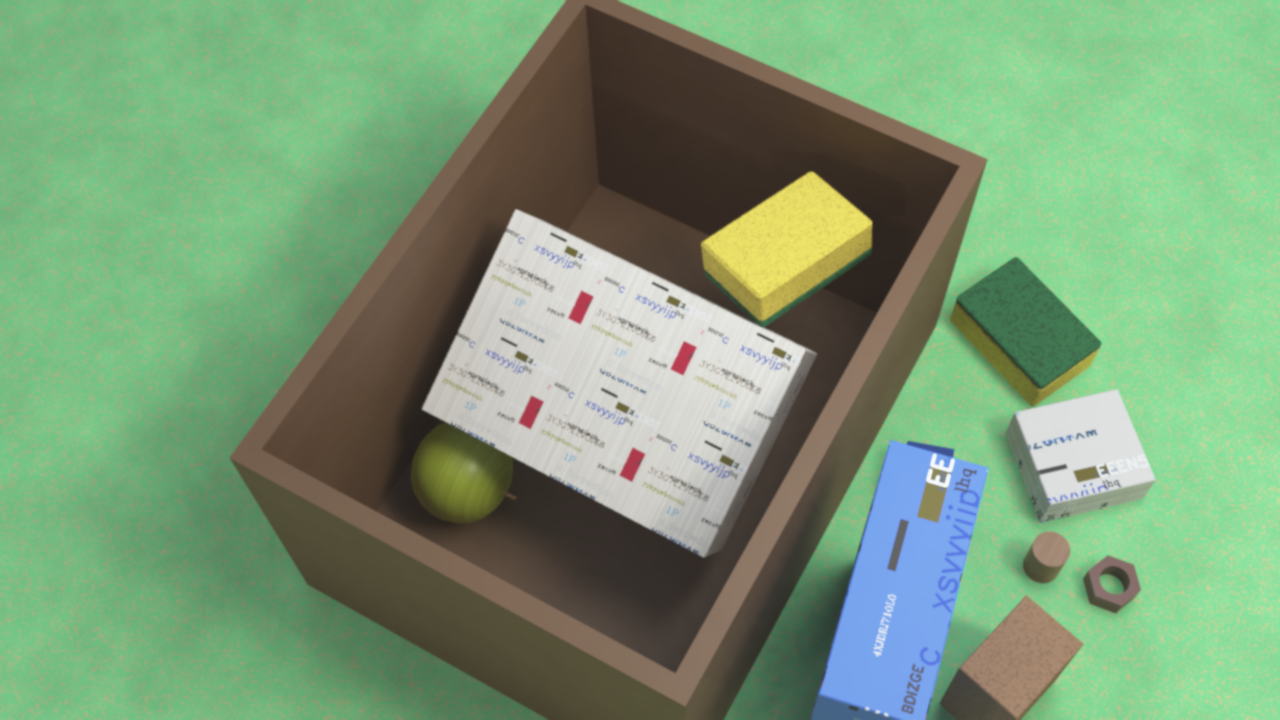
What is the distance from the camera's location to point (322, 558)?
1.01 meters

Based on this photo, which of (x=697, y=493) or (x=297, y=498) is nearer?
(x=297, y=498)

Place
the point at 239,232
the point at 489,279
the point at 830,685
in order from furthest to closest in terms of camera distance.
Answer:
the point at 239,232 > the point at 489,279 > the point at 830,685

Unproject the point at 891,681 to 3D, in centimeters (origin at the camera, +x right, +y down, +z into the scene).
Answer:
(13.7, 17.5, 85.9)

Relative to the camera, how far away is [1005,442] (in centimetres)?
114.9

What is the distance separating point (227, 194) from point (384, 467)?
0.30m

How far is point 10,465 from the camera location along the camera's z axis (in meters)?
1.16

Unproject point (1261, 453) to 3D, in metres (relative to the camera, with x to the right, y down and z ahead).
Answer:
(0.449, 0.068, 1.141)

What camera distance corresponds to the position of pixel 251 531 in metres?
1.13

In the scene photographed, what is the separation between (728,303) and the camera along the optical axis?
1.20 metres

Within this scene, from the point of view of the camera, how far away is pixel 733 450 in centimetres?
99.8

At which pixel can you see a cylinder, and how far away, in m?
(1046, 557), 1.072 m

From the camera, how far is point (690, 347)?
1007 mm

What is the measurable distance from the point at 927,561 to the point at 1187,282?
0.44 meters

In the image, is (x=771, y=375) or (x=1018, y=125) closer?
(x=771, y=375)

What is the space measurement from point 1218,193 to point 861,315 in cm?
30.7

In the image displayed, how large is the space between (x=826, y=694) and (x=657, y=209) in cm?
49.4

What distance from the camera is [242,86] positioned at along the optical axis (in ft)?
4.30
